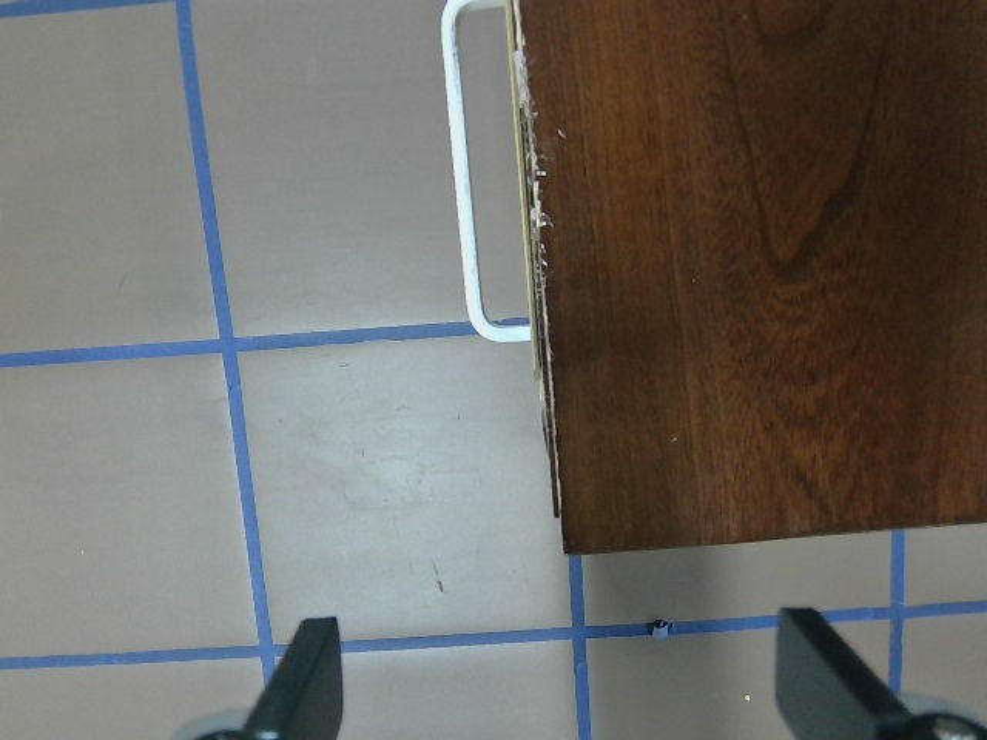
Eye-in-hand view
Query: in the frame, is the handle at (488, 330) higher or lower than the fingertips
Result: Higher.
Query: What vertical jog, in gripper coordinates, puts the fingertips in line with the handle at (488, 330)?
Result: Up 5.6cm.
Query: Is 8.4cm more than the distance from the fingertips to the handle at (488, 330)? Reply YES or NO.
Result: NO.
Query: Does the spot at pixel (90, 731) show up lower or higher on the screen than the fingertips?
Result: Lower.
